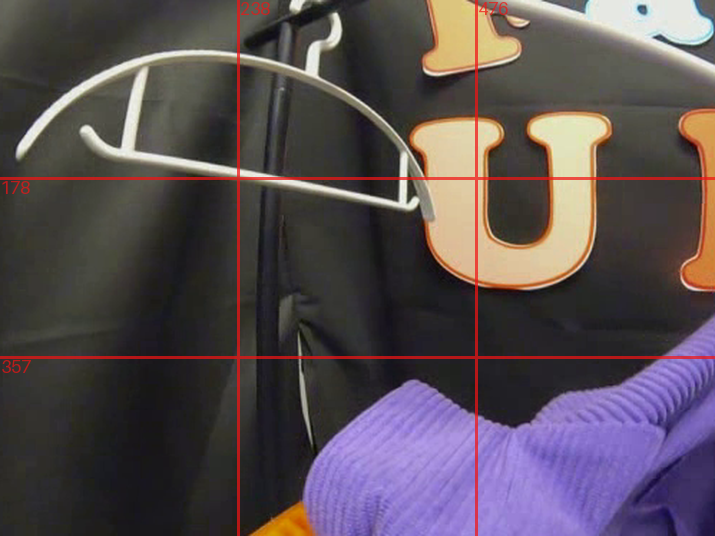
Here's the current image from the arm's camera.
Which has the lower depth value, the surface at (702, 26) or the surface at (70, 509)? surface at (70, 509)
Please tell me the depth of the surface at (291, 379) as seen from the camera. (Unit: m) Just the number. 0.823
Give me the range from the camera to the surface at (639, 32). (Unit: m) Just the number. 0.561
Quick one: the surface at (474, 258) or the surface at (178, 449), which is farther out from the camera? surface at (474, 258)
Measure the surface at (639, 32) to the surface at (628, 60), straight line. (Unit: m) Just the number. 0.077
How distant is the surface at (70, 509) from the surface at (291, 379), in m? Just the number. 0.483
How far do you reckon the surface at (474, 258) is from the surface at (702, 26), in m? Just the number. 0.633
